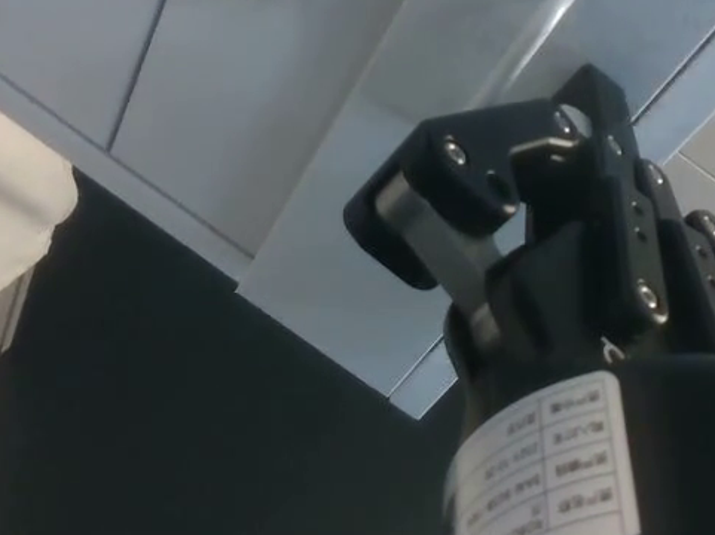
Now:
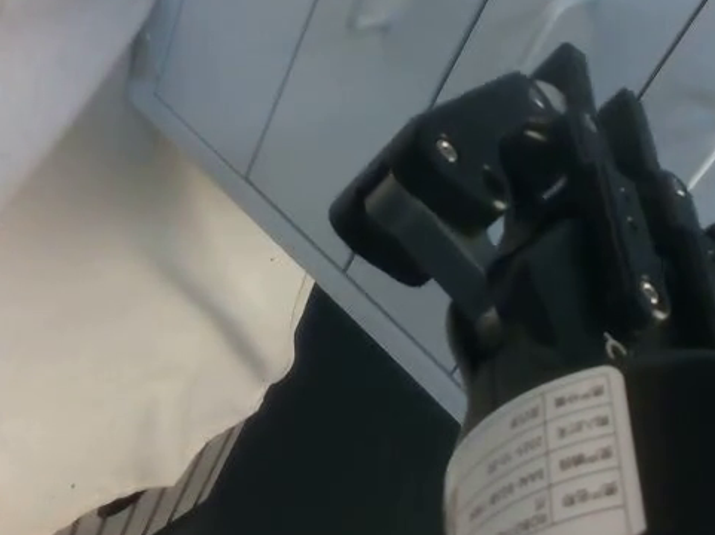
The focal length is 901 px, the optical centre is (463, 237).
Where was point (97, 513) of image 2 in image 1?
out of view
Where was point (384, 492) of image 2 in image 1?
[206, 308]
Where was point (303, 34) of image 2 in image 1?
out of view
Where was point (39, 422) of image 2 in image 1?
out of view
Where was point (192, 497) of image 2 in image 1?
out of view
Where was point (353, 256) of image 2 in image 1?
[114, 141]
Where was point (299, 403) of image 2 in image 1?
[94, 234]
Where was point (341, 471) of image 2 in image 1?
[155, 295]
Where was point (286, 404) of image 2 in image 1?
[79, 238]
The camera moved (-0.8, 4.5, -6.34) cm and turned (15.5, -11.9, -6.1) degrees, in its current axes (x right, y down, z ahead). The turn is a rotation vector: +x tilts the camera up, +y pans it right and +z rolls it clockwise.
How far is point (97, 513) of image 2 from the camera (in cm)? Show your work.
Same point in image 1: out of view, so can't triangulate
Estimated depth ≈ 90.9 cm
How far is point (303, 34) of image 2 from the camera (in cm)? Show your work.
Same point in image 1: out of view, so can't triangulate
Estimated depth ≈ 42.9 cm
